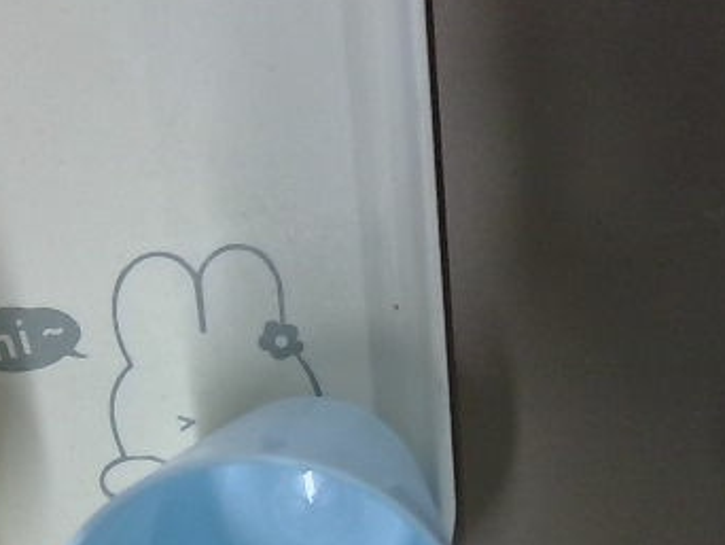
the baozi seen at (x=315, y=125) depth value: not in view
the cream bear-print tray seen at (x=162, y=107) depth: 23.3 centimetres
